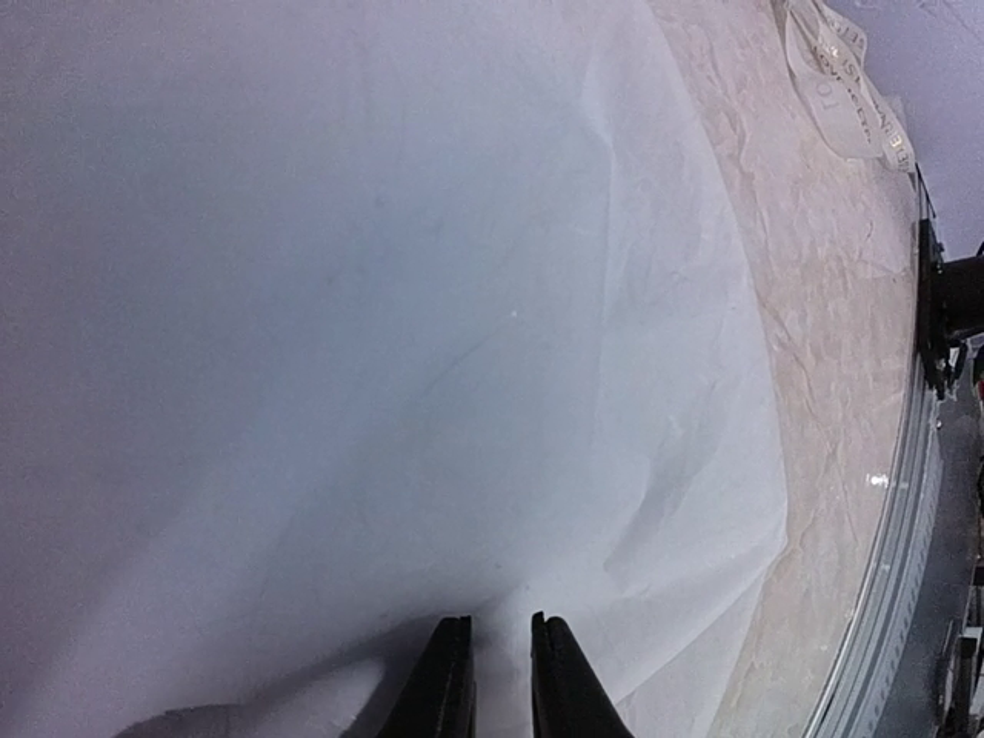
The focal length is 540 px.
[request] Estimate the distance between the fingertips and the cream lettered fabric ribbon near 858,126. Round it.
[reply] ~34 cm
